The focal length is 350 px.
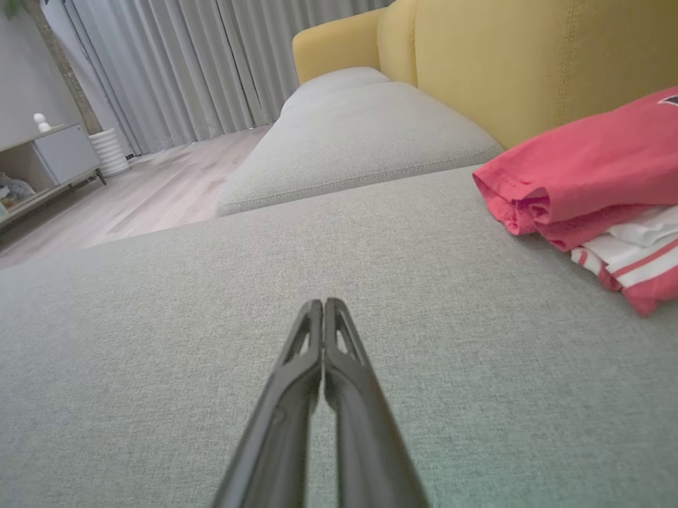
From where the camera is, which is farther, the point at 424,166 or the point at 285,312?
the point at 424,166

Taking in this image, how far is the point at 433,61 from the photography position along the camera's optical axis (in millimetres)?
1159

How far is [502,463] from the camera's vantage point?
0.468 feet

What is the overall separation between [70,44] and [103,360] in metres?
4.119

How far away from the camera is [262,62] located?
10.839ft

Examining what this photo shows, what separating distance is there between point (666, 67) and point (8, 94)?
348.7 centimetres

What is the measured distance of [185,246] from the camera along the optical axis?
37.5cm

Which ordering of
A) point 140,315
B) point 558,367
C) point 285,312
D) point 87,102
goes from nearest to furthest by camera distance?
point 558,367
point 285,312
point 140,315
point 87,102

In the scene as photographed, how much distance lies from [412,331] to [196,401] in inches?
5.24

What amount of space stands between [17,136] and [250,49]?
201.2 cm

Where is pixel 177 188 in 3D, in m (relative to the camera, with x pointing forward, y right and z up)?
(2.148, -1.008, 0.413)

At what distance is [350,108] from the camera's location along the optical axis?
0.982 m

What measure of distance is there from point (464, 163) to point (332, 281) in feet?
1.420

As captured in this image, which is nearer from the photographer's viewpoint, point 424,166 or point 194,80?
point 424,166

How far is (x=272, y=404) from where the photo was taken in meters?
0.066

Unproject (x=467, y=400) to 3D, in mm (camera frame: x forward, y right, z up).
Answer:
(167, 62, -71)

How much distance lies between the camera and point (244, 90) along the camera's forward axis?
3405 millimetres

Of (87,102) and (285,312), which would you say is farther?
(87,102)

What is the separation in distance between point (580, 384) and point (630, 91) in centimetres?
52.8

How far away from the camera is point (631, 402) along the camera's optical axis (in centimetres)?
15.3

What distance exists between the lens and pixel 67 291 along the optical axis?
1.120 ft

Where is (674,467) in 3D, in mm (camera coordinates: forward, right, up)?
(130, 133, -84)

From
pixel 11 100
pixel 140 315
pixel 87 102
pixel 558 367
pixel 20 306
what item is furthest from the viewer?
pixel 87 102
